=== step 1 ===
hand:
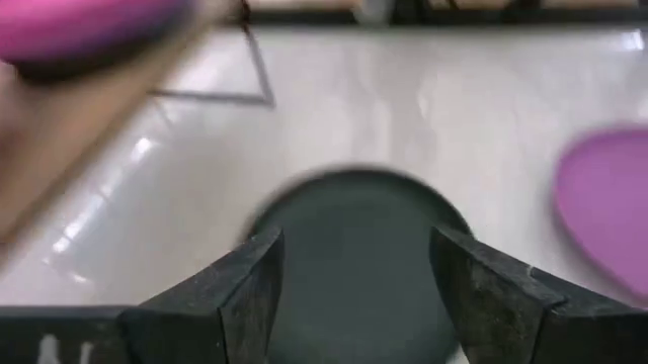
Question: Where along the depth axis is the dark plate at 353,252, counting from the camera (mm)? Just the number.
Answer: 308

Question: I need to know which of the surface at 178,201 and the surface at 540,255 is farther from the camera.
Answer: surface at 178,201

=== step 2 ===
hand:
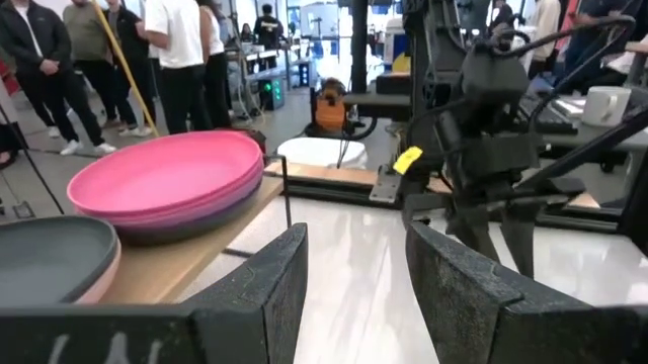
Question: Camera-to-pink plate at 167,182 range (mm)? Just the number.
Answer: 373

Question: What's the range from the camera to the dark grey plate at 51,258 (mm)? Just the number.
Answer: 274

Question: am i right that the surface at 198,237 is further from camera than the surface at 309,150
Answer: no

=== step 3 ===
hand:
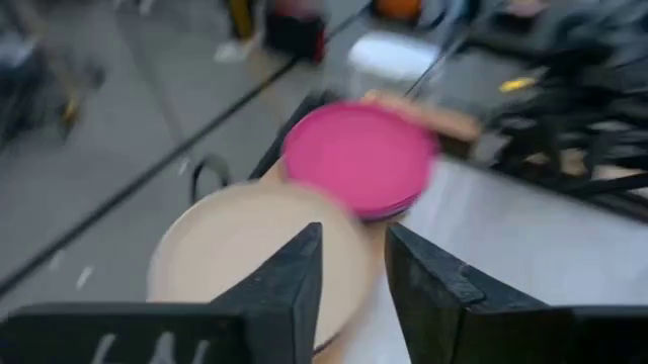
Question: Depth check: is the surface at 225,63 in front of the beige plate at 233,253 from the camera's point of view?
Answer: no

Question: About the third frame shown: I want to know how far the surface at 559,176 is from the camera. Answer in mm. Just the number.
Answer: 657

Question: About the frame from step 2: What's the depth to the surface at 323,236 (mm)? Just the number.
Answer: 581

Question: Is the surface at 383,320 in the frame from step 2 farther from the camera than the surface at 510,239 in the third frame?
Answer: no

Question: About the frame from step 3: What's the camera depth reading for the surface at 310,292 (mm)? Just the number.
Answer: 79

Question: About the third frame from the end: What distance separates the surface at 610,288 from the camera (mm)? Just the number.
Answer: 259

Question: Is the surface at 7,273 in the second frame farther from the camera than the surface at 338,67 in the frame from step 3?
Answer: no

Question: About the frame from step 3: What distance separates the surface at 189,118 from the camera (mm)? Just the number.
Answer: 2143

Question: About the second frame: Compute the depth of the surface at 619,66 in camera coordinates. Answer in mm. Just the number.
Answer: 2602

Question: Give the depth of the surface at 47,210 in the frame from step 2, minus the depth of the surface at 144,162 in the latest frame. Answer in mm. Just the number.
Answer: 450

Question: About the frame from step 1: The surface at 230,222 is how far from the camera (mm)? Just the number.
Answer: 348

